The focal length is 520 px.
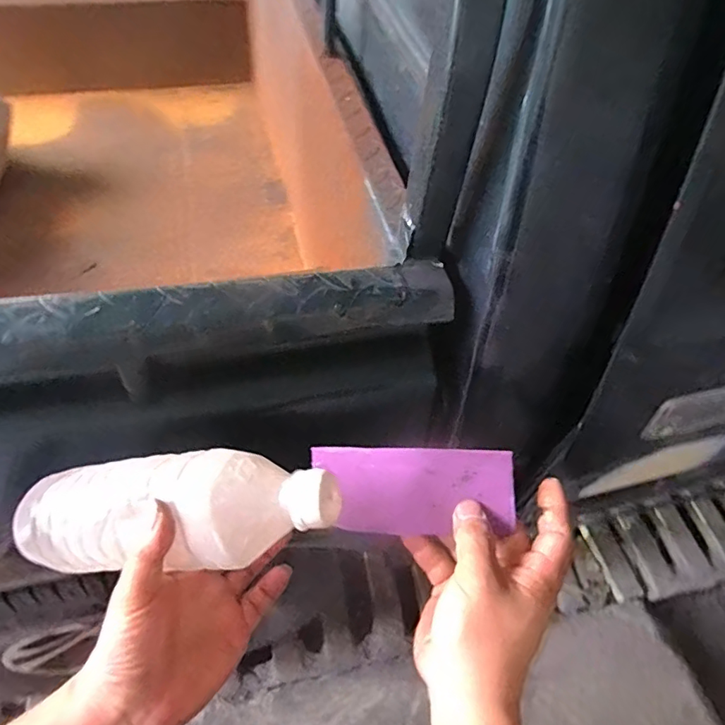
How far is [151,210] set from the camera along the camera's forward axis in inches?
45.66

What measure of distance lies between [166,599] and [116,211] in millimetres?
1059

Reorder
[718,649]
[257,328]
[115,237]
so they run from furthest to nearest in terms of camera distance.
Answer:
[718,649]
[115,237]
[257,328]

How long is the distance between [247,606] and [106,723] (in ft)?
0.327

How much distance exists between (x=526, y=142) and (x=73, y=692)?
1.421 feet

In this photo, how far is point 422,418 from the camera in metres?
0.525

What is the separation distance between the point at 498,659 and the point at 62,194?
48.85 inches

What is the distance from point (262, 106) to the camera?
136.2 cm

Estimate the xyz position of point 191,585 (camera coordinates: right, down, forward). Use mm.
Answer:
(-112, 146, 342)

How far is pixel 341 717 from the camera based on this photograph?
116.6cm

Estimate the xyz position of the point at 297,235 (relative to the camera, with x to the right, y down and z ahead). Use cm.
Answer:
(-13.7, -26.9, 111.0)

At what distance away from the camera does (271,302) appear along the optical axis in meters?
0.403

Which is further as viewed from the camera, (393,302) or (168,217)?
(168,217)

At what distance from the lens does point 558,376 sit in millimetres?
495

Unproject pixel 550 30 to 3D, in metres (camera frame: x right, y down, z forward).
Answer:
(0.114, -0.201, 0.317)

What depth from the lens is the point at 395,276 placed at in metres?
0.434

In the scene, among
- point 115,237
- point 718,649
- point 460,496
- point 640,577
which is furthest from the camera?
point 718,649

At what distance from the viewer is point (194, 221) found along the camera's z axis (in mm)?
1146

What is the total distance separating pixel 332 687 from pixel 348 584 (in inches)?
8.83

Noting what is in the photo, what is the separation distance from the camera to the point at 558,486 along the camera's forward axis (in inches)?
14.25

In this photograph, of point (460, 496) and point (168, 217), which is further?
point (168, 217)

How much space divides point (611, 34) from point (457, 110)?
0.099 m

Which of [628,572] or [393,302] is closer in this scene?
[393,302]
